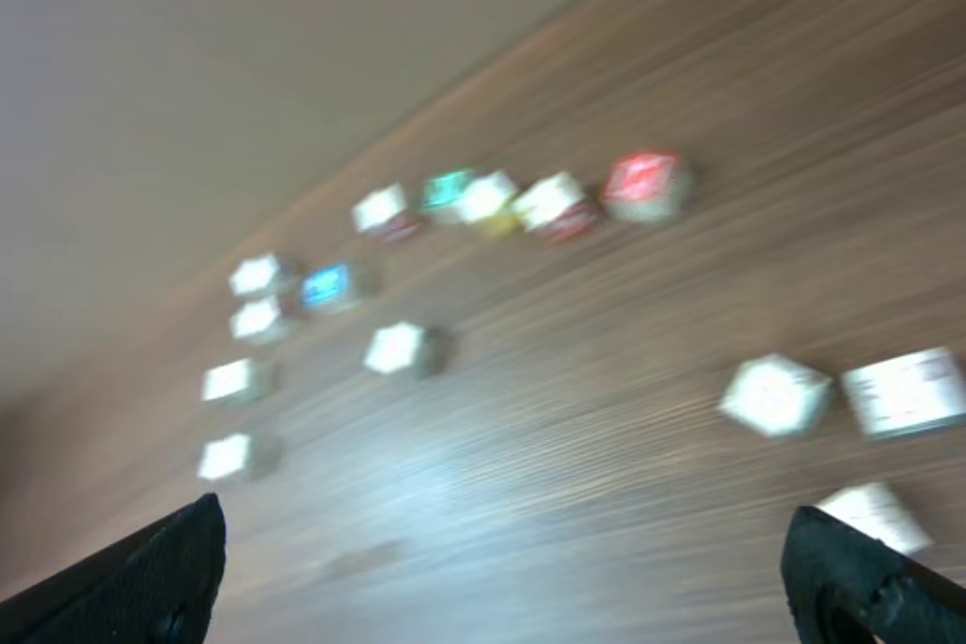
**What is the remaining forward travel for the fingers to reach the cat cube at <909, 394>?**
About 14.9 cm.

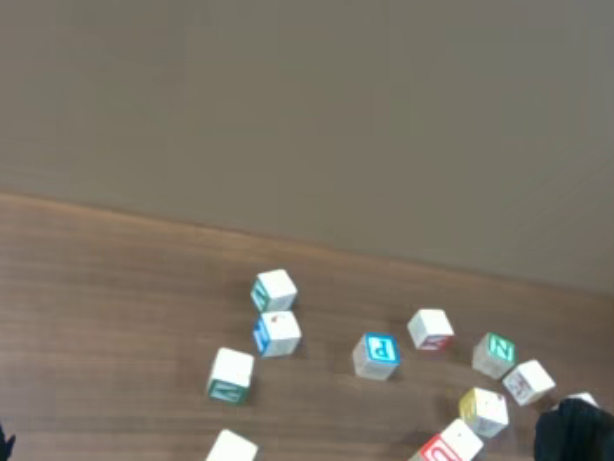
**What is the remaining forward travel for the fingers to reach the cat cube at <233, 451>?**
About 22.7 cm.

